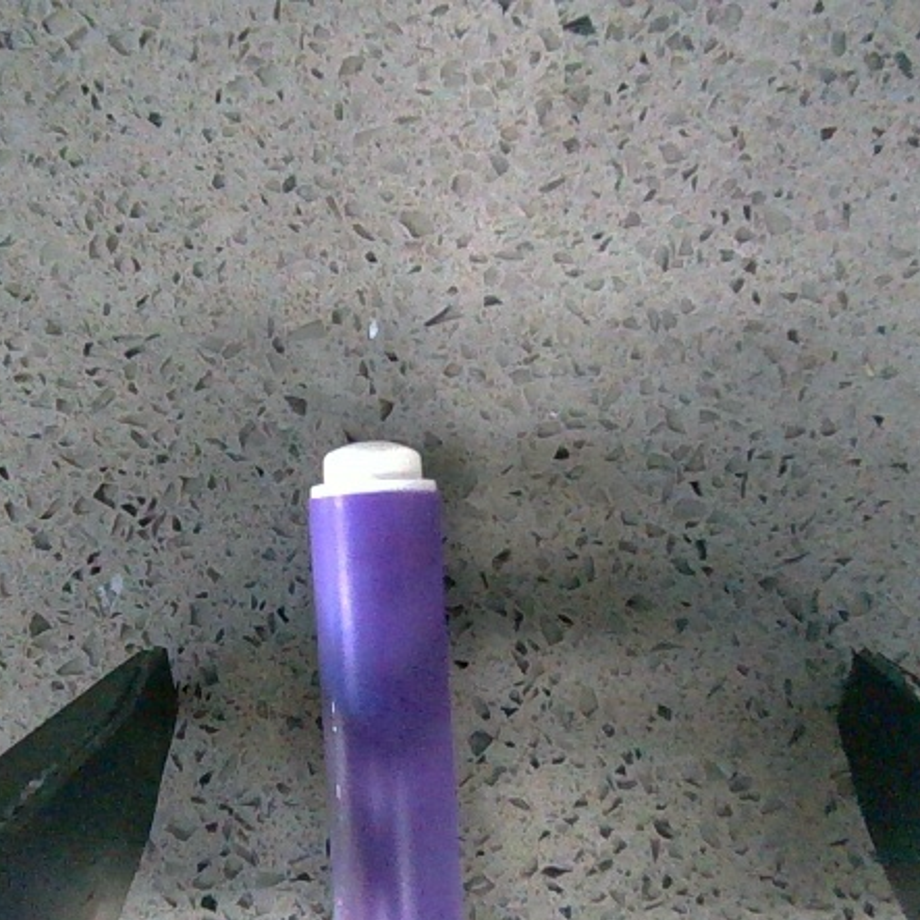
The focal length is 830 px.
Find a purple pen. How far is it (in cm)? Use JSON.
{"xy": [376, 549], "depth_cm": 9.2}
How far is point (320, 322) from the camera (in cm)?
10.6
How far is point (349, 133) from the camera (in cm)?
10.7
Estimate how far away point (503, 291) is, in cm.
10.5
